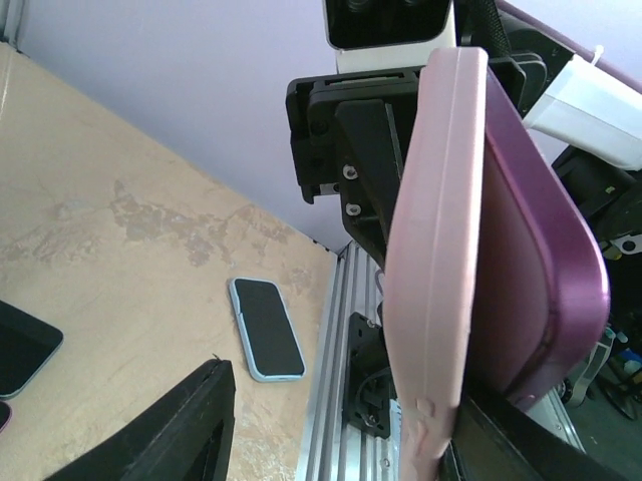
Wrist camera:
Looking at this photo, is the point at x=17, y=408 or the point at x=414, y=158 farther from where the picture was taken?
The point at x=17, y=408.

dist the point at x=146, y=67 to the point at x=229, y=285 in millimeters?
About 435 mm.

is the point at x=229, y=285 behind the point at x=146, y=67 depth-wise
No.

